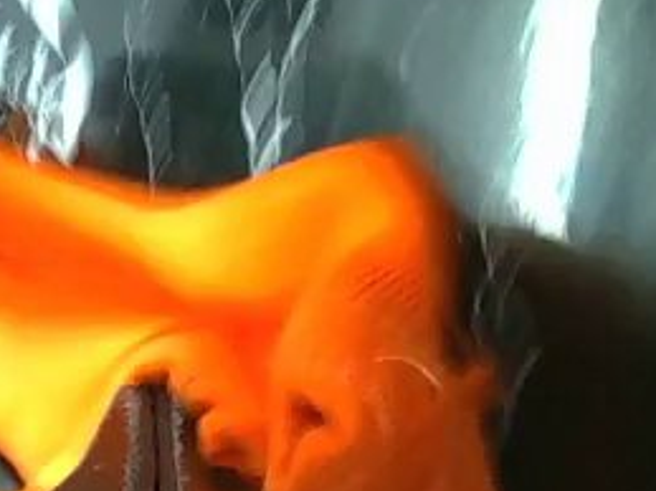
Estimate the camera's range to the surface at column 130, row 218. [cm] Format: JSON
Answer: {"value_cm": 14.6}
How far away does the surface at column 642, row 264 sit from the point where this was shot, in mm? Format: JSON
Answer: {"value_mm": 85}
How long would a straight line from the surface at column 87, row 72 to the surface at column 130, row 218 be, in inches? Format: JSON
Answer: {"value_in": 1.1}
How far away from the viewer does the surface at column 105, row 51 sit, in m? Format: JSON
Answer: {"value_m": 0.151}
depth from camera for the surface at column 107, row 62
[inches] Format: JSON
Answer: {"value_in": 5.9}
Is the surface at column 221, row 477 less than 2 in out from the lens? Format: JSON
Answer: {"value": false}
